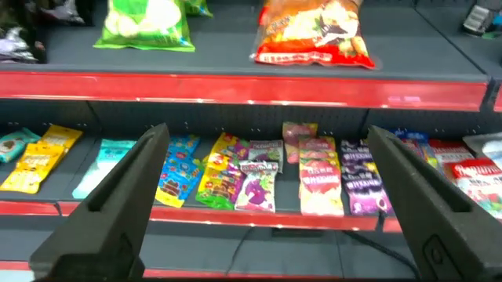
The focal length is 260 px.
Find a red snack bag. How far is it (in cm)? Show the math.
Location: (311, 30)
Edges: (260, 30), (360, 33)
Size in pixels = √((360 − 260)² + (33 − 30)²) = 100 px
Physical size ≈ 14.8 cm
Depth = focal length × physical size ÷ size in pixels = 260 × 14.8 ÷ 100 = 38.5 cm
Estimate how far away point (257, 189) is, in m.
0.706
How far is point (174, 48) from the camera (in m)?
0.429
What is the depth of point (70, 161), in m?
0.796
